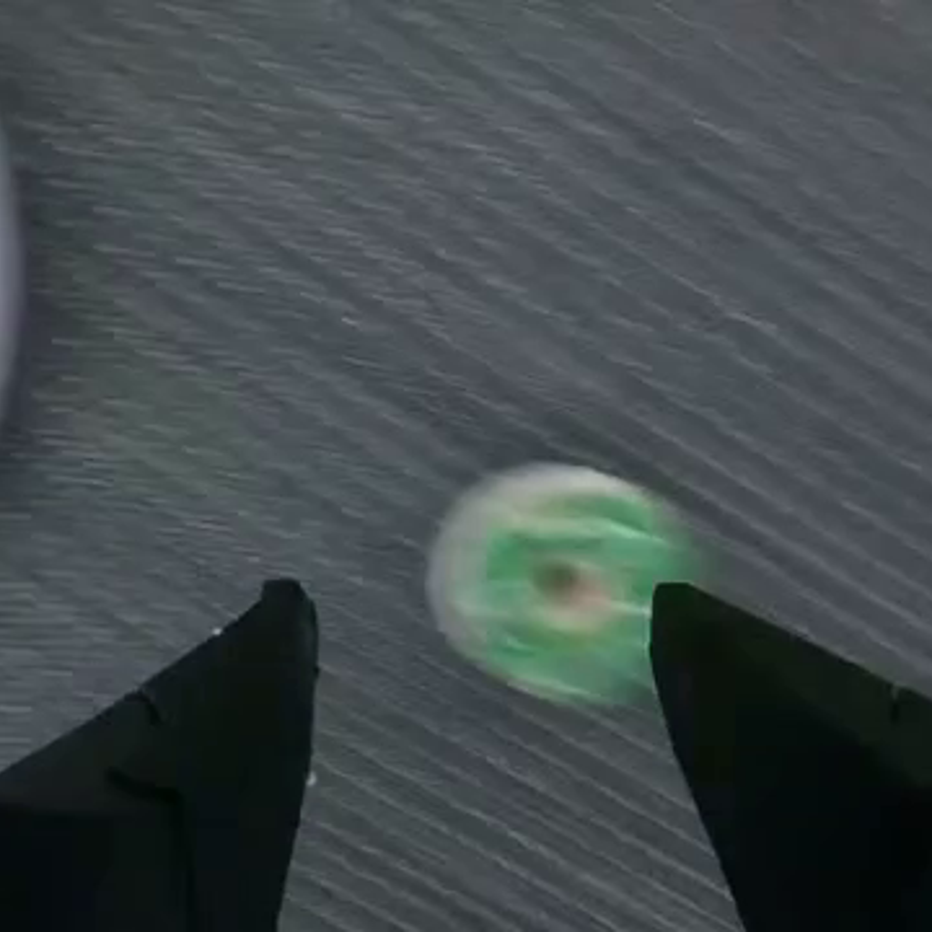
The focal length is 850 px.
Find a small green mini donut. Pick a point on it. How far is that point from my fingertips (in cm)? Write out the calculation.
Where the fingertips would meet: pixel (490, 616), depth ≈ 10.9 cm
Small green mini donut: pixel (563, 544), depth ≈ 17.1 cm
Ahead = object depth − fingertip depth = 17.1 − 10.9 = 6.2 cm
Right of the fingertips ≈ 2.1 cm
Down from the fingertips ≈ -0.4 cm
Total distance = √(ahead² + right² + down²) = √(6.2² + 2.1² + (-0.4)²) = 6.6 cm
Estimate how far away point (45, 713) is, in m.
0.202
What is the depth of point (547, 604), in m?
0.174
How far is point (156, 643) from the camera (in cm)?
19.7
